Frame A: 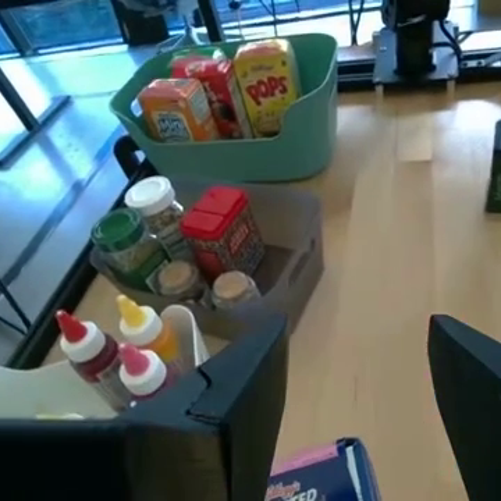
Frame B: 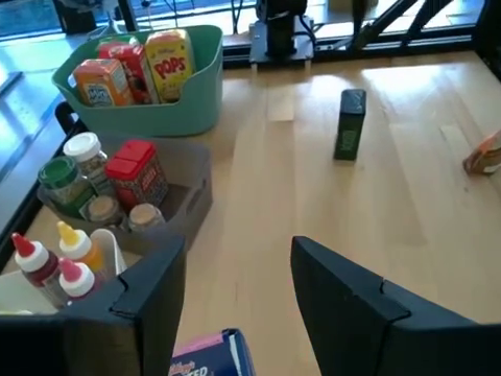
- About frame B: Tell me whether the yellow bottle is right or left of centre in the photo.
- Left
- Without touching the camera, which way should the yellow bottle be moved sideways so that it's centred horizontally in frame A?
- Right
